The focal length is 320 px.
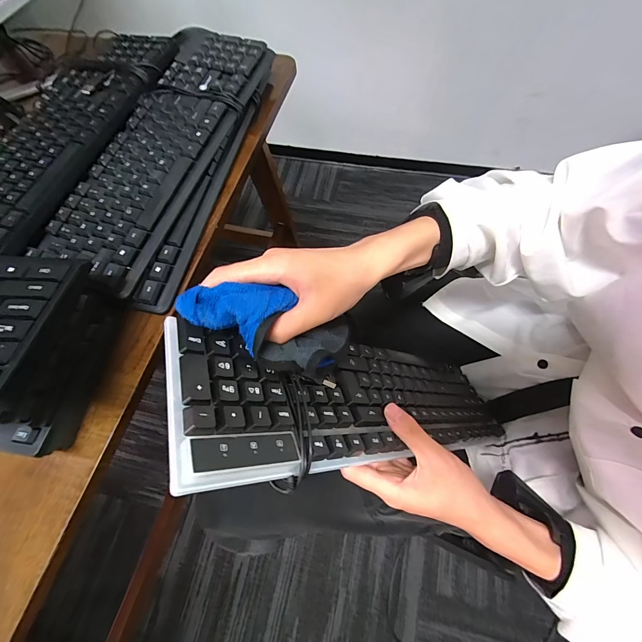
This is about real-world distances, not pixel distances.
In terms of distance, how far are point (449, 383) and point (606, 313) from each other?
0.613ft

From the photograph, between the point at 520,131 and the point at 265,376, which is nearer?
the point at 265,376

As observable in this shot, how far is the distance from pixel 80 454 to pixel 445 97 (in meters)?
1.229

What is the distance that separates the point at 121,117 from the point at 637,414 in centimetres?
67.1

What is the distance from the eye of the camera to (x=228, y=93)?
0.424m

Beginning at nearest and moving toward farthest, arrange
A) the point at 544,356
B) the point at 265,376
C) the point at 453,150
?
the point at 265,376
the point at 544,356
the point at 453,150

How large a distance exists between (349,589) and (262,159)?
3.519 feet

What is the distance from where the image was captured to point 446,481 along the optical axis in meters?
0.269

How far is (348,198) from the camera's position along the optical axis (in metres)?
1.369

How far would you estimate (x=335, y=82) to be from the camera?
3.476 ft

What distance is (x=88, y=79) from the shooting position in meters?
0.437

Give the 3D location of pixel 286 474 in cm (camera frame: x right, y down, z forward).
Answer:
(-2.3, 10.4, 21.7)

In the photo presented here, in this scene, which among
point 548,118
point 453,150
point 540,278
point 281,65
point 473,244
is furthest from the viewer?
point 453,150

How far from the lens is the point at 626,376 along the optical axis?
308 mm

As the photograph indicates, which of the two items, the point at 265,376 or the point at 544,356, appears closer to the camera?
the point at 265,376

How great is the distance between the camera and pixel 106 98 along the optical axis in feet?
1.371

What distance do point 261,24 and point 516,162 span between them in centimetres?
105.9

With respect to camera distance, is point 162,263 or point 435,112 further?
point 435,112

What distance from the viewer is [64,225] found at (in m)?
0.355

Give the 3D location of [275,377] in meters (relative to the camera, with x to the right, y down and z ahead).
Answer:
(-0.035, 0.044, 0.247)

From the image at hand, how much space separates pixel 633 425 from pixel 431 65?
3.156 ft

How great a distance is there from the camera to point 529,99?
37.84 inches

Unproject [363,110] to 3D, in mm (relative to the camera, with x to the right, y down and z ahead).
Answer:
(147, -737, 1119)
